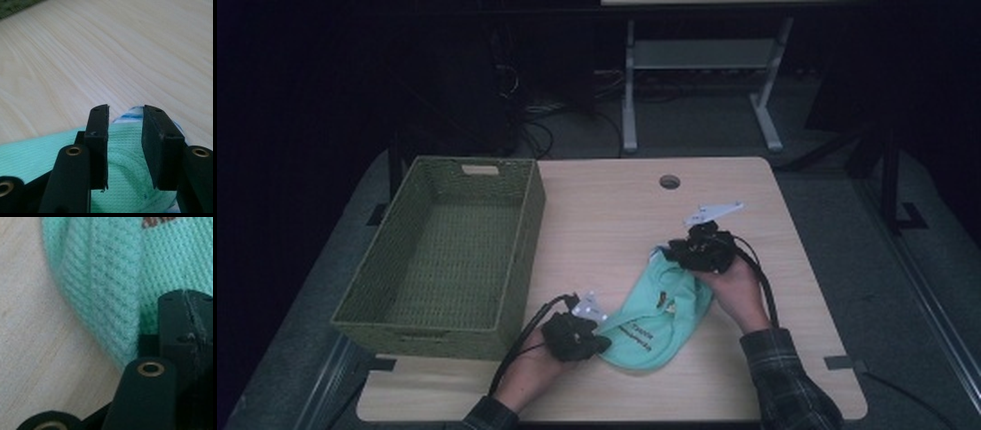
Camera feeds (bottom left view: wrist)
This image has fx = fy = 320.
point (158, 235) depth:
10 centimeters
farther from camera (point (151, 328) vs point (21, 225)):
point (21, 225)
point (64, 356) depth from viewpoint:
11 centimeters
